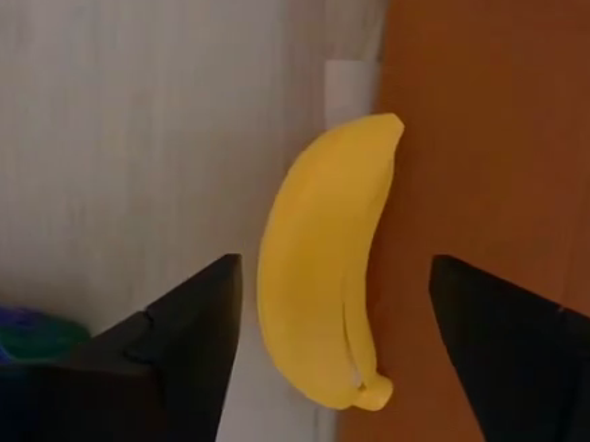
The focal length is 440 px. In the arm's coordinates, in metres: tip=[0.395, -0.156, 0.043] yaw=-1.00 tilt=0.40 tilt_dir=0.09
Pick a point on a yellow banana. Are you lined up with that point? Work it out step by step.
Yellow banana: pixel (330, 200)
Going straight down, the gripper lands at: (324, 271)
Offset right in the picture ≈ 0.002 m
Offset up in the picture ≈ 0.020 m
Picture right, in the arm's axes = (cos(yaw), sin(yaw)) = (cos(-1.00), sin(-1.00)) = (0.540, -0.841)
Picture up, in the arm's axes = (-sin(yaw), cos(yaw)) = (0.841, 0.540)
Move = offset right * picture right + offset up * picture up = 0.002 * (0.540, -0.841) + 0.020 * (0.841, 0.540) = (0.018, 0.009) m
Goal = tip + move = (0.395, -0.156) + (0.018, 0.009) = (0.413, -0.147) m
Distance to move = sqrt(0.018^2 + 0.009^2) = 0.02012 m
Lined up (within 0.02 m)? 0.02012 >= 0.02, so no
